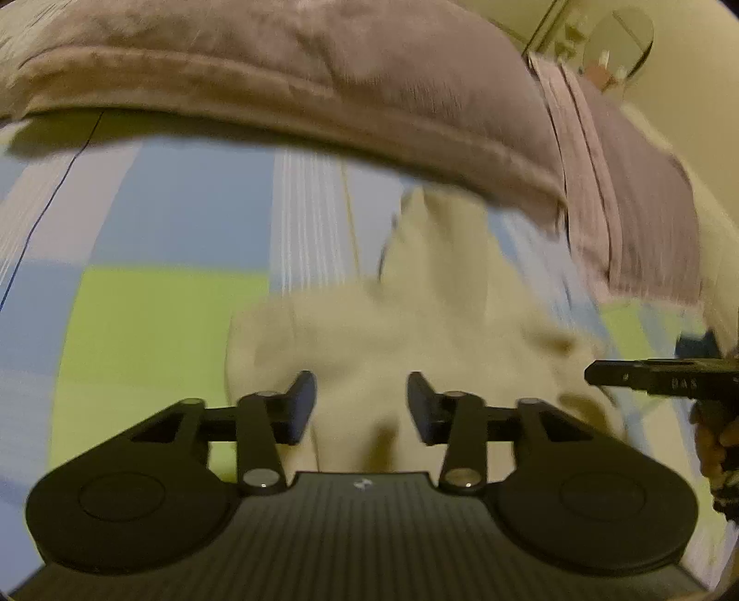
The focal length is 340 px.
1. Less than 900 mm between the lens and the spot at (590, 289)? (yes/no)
Yes
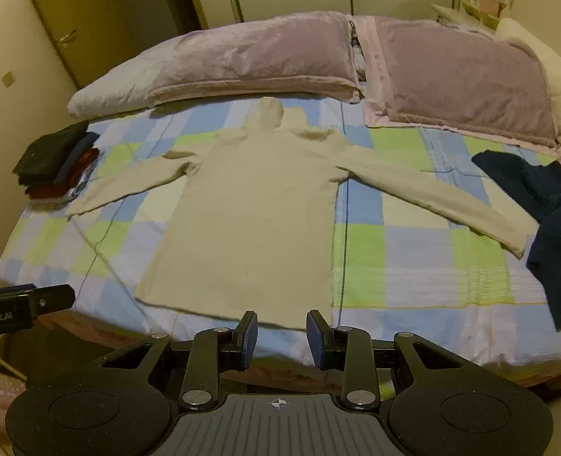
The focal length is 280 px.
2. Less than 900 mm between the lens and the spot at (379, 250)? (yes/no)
Yes
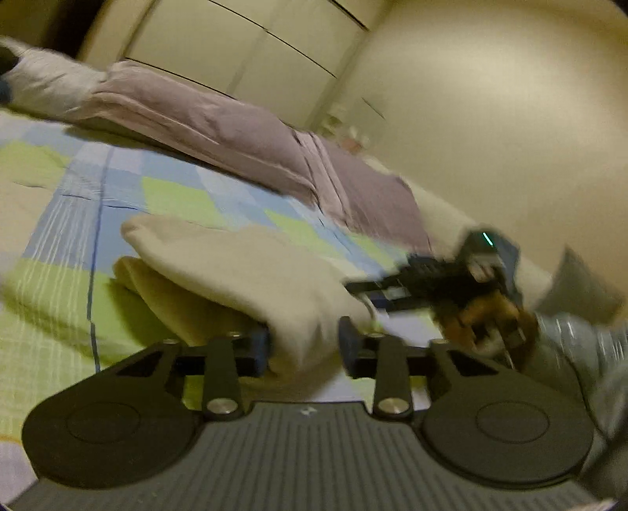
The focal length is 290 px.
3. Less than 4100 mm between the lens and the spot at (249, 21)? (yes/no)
Yes
